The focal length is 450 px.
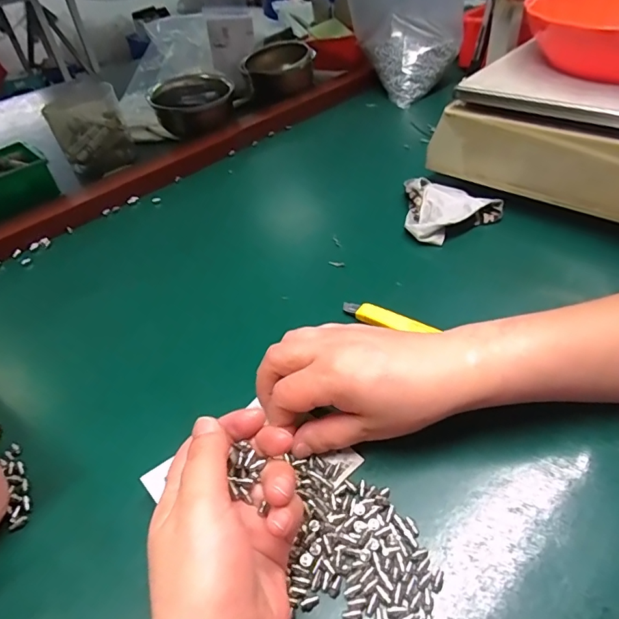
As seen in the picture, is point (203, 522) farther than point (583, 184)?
No

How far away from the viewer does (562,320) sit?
0.928ft

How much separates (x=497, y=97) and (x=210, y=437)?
0.39 m

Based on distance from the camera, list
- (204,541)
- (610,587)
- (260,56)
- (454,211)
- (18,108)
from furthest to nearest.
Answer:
(18,108) → (260,56) → (454,211) → (610,587) → (204,541)

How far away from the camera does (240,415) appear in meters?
0.25

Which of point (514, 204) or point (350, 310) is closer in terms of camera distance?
point (350, 310)

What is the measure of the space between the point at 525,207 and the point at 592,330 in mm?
225

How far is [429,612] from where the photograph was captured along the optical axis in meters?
0.23

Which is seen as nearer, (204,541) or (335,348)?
(204,541)

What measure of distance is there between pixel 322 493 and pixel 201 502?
9.8cm

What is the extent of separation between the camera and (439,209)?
45.6 centimetres

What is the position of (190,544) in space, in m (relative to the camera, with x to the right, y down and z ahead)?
(-0.048, 0.095, 0.185)

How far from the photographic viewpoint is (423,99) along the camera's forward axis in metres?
0.73

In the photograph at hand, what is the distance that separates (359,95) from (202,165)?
0.918 feet

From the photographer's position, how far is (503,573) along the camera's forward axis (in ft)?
0.78

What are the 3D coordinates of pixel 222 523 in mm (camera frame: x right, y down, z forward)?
(-37, 90, 190)

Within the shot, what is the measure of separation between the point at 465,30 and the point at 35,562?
866 millimetres

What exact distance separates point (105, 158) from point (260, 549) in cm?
61.5

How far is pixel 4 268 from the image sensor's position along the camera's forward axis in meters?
0.51

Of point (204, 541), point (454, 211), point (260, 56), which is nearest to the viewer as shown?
point (204, 541)

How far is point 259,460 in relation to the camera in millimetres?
246

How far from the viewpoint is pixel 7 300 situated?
18.94 inches

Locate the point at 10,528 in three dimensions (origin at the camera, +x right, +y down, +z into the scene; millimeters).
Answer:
(-186, 137, 283)
